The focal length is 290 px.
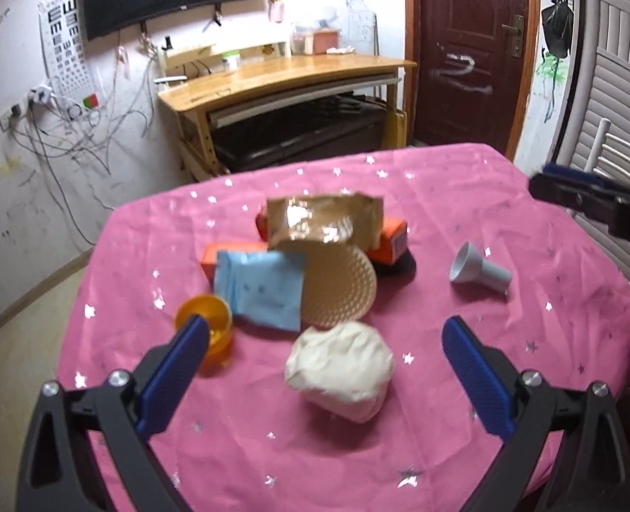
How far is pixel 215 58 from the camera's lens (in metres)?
1.154

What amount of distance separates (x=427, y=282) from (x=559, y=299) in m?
0.131

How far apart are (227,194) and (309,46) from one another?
4.855 ft

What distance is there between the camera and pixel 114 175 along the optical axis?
1.196 meters

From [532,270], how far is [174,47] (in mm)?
1508

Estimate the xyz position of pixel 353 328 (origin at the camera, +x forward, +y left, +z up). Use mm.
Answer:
(153, -21, -40)

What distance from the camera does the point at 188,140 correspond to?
1217 millimetres

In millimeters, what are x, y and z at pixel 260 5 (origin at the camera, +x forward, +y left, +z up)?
(1096, 320, 1368)

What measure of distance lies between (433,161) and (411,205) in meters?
0.115

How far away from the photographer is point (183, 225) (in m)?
0.283

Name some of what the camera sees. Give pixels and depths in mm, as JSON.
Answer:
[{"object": "orange cap", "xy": [218, 338], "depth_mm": 172}, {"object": "white crumpled wad", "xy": [340, 378], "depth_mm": 127}]

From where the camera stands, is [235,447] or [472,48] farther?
[472,48]

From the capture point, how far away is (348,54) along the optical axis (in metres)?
1.328

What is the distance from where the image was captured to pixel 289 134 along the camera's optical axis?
110.7 cm

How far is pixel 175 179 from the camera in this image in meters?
1.443

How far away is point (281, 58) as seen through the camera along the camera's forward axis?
4.358 ft

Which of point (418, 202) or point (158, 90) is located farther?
point (158, 90)
